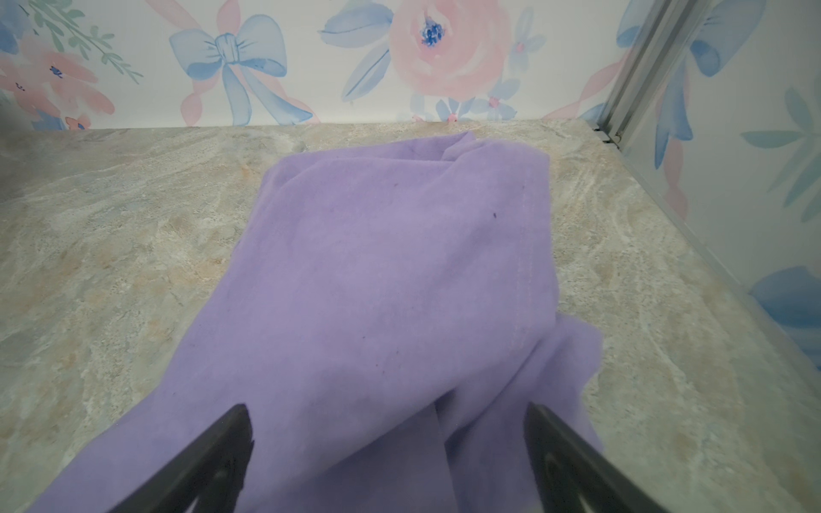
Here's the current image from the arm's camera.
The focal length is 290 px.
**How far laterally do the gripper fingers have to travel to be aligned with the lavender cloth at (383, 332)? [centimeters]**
0.1 centimetres left.

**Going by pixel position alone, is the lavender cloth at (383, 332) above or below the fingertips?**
Above.

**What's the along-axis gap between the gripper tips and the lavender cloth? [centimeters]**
3.9 centimetres.

